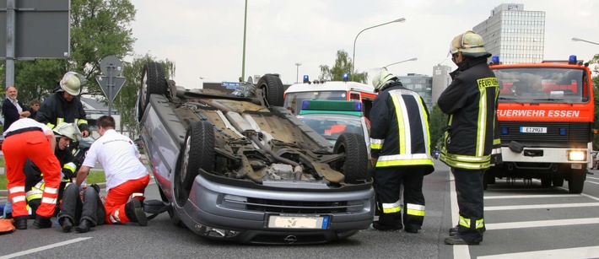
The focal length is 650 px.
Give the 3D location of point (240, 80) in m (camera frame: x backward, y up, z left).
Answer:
(-10.72, 0.81, 0.97)

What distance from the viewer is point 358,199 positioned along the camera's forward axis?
19.1 ft

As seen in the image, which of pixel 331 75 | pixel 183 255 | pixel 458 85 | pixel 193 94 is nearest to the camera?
pixel 183 255

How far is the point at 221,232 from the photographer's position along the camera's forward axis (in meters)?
5.52

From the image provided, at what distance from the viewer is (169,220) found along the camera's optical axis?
287 inches

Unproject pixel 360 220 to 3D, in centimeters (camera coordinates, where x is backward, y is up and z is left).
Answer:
(-583, -82, -55)

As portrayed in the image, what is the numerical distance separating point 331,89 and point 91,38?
34117mm

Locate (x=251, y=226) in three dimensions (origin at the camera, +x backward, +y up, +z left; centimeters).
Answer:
(-542, -81, 40)

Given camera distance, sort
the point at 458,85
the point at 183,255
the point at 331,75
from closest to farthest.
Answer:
1. the point at 183,255
2. the point at 458,85
3. the point at 331,75

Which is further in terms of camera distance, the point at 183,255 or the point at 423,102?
the point at 423,102

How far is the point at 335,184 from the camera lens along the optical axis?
5809mm

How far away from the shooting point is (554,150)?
11688mm

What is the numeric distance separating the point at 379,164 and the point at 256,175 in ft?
5.05

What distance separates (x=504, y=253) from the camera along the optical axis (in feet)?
18.4

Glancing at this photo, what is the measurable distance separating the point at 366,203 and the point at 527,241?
1708 millimetres

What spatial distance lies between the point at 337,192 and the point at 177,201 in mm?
1554

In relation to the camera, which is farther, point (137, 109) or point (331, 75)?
point (331, 75)

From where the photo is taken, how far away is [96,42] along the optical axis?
4766 centimetres

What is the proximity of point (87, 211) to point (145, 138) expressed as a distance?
176cm

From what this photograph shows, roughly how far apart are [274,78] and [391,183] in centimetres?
329

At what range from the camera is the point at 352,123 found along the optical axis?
10.6m

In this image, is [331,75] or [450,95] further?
[331,75]

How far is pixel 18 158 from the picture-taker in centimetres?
669
